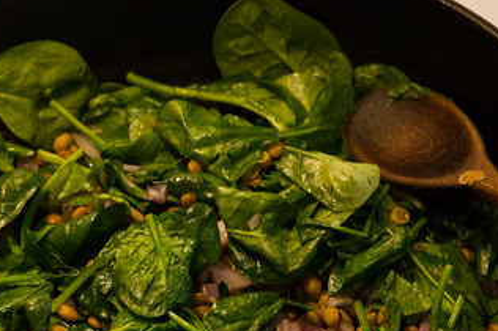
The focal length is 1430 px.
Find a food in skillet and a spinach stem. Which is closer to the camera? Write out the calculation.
Food in skillet: at (189, 330), depth ≈ 51.6 cm
Spinach stem: at (183, 92), depth ≈ 57.0 cm
Depths: 51.6 < 57.0
Closer: food in skillet
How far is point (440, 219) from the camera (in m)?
0.55
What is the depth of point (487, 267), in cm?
54.8
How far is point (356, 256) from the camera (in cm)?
53.4
